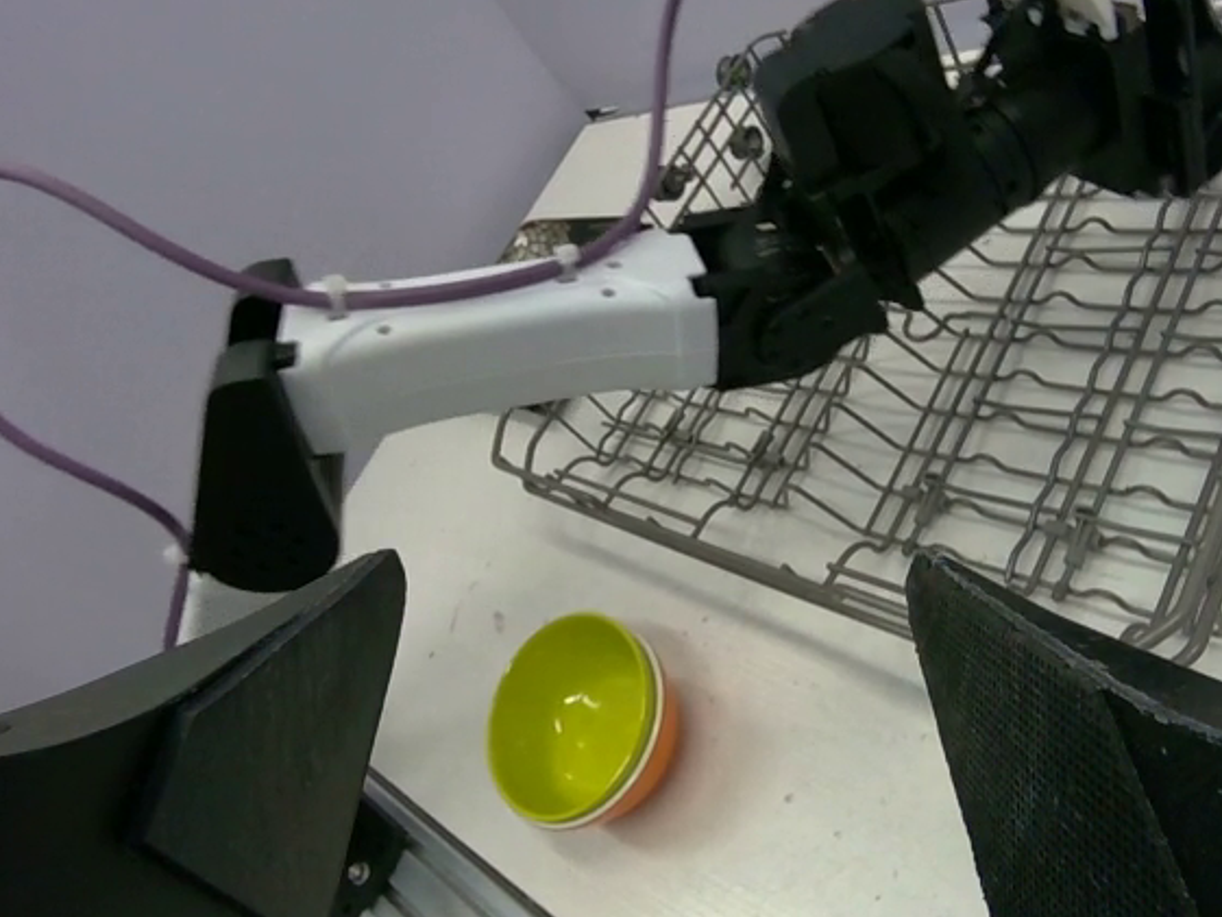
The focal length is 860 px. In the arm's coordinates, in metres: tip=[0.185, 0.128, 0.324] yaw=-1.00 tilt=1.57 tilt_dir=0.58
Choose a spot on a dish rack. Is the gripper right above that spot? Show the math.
Dish rack: at (1068, 428)
Going straight down, the gripper lands at: (1086, 876)
Error right in the picture ≈ 0.055 m, ignoring height (the point only appears left of the landing spot because of the viewpoint)
Error up in the picture ≈ 0.211 m
Picture right, in the arm's axes = (cos(yaw), sin(yaw)) = (cos(-1.00), sin(-1.00)) = (0.540, -0.841)
Picture up, in the arm's axes = (-sin(yaw), cos(yaw)) = (0.841, 0.540)
Move = error right * picture right + error up * picture up = 0.055 * (0.540, -0.841) + 0.211 * (0.841, 0.540) = (0.207, 0.068) m
Goal = tip + move = (0.185, 0.128) + (0.207, 0.068) = (0.392, 0.196) m
Distance to move = sqrt(0.207^2 + 0.068^2) = 0.218 m
Lined up (within 0.02 m)? 0.218 >= 0.02, so no
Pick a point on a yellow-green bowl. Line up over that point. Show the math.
Yellow-green bowl: at (569, 732)
Going straight down, the gripper lands at: (1086, 876)
Error right in the picture ≈ -0.263 m
Error up in the picture ≈ 0.106 m
Picture right, in the arm's axes = (cos(yaw), sin(yaw)) = (cos(-1.00), sin(-1.00)) = (0.540, -0.841)
Picture up, in the arm's axes = (-sin(yaw), cos(yaw)) = (0.841, 0.540)
Move = error right * picture right + error up * picture up = -0.263 * (0.540, -0.841) + 0.106 * (0.841, 0.540) = (-0.053, 0.278) m
Goal = tip + move = (0.185, 0.128) + (-0.053, 0.278) = (0.132, 0.406) m
Distance to move = sqrt((-0.053)^2 + 0.278^2) = 0.283 m
Lined up before the move (within 0.02 m)? 0.283 >= 0.02, so no
